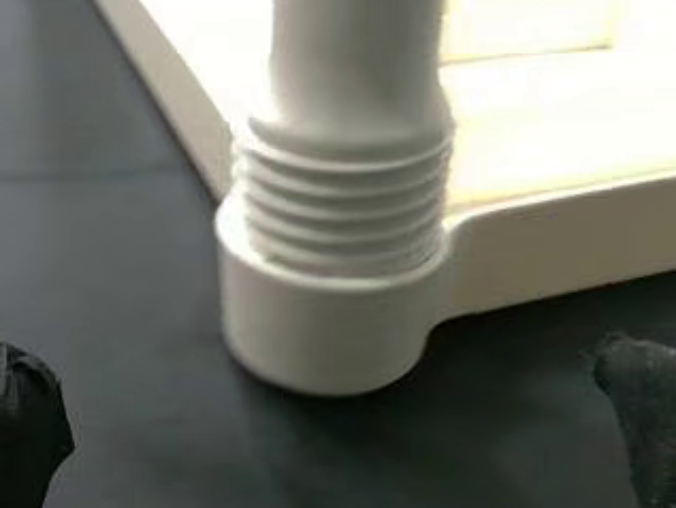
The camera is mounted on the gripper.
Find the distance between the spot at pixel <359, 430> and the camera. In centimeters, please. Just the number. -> 20.8
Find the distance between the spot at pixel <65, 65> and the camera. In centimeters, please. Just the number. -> 37.6
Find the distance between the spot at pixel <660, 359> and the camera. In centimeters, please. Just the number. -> 9.5
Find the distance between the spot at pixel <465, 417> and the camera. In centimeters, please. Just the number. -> 21.4
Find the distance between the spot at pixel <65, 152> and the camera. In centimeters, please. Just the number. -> 31.0
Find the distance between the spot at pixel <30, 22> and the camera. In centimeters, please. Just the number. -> 41.7
